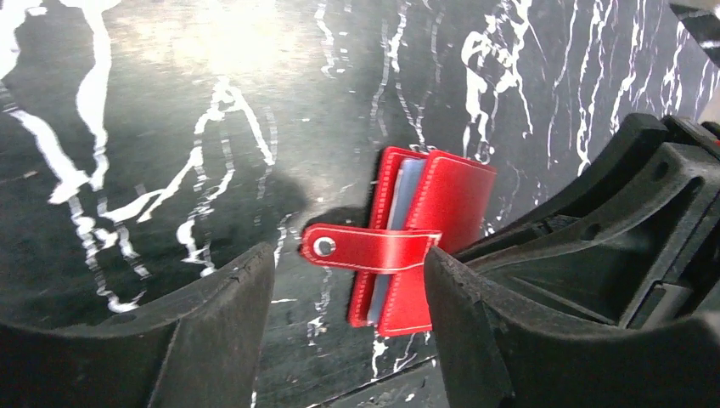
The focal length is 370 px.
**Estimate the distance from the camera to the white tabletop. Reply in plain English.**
The camera can't see the white tabletop from here.

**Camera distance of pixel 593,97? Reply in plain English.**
Maybe 295 mm.

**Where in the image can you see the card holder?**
446,212

